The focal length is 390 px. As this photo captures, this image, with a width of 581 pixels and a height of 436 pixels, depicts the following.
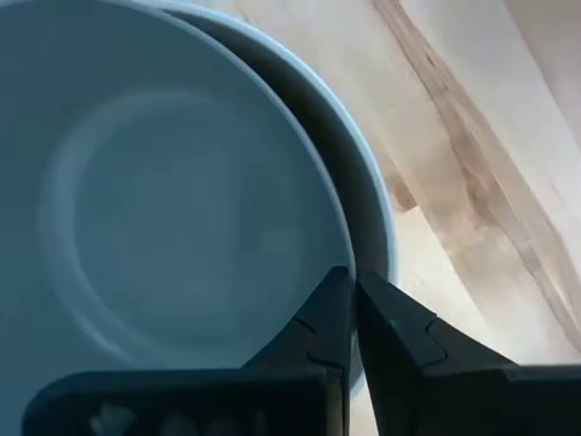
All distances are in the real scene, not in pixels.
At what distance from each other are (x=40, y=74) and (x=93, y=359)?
4.35 inches

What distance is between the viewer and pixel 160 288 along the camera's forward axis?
0.166m

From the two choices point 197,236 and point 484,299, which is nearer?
point 197,236

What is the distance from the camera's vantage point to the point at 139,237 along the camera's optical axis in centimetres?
16.3

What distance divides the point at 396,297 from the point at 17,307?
0.499 feet

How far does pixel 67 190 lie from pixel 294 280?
98 mm

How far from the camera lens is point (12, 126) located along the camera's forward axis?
0.479 ft

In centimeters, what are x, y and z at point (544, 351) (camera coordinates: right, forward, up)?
(15.2, 22.2, -8.0)

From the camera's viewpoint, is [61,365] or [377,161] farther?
[377,161]

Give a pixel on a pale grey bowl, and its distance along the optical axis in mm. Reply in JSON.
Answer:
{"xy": [145, 207], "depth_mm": 159}

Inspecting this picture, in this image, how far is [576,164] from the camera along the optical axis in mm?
197

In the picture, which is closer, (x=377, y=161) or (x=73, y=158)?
(x=73, y=158)

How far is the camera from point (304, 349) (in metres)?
0.063

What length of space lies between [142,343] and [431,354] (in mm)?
144

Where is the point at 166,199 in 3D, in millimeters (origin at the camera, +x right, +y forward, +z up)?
(-47, 156, 7)

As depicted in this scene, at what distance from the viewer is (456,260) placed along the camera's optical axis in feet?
0.731

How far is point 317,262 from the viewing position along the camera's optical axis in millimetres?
142

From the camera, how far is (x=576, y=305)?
0.212 m
